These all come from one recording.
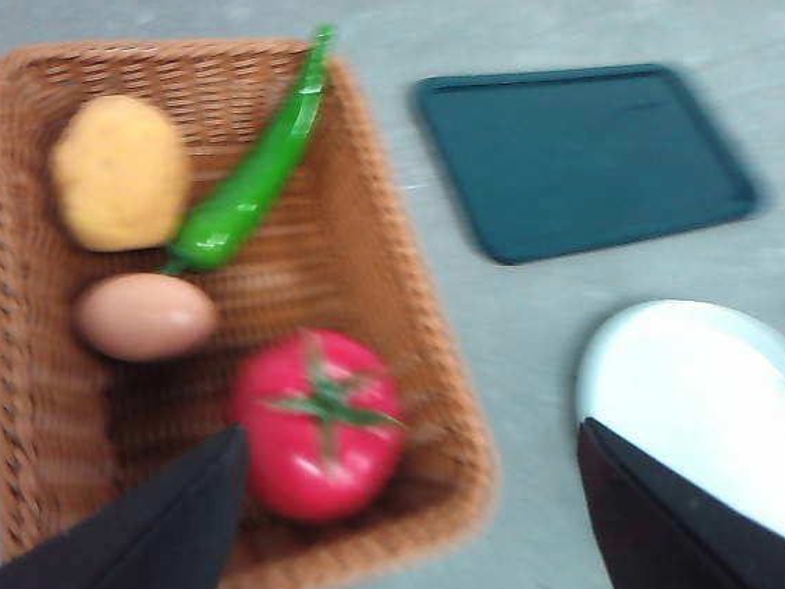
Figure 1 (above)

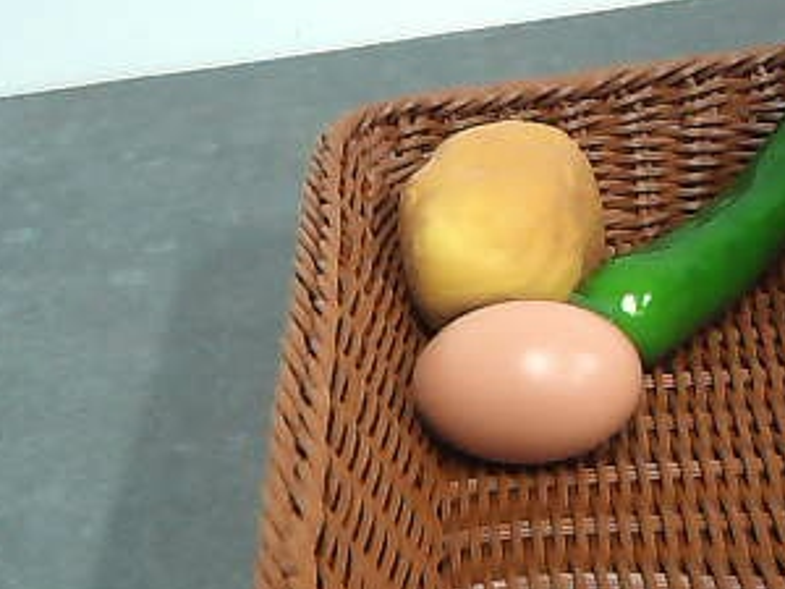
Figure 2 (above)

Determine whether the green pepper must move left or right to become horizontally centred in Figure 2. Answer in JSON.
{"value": "left"}
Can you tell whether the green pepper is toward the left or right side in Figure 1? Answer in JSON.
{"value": "left"}
